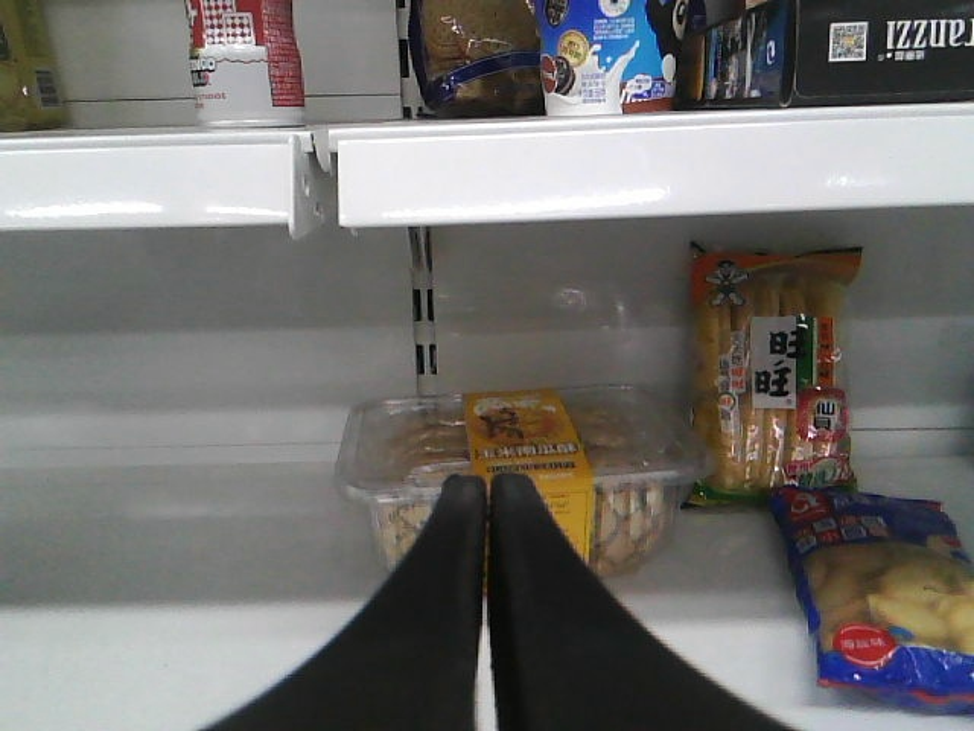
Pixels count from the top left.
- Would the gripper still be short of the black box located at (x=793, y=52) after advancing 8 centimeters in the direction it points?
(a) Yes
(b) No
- (a) Yes
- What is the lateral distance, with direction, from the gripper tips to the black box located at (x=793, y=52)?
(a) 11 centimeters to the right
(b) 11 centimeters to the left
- (a) 11 centimeters to the right
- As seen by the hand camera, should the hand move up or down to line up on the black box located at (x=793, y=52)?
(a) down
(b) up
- (b) up
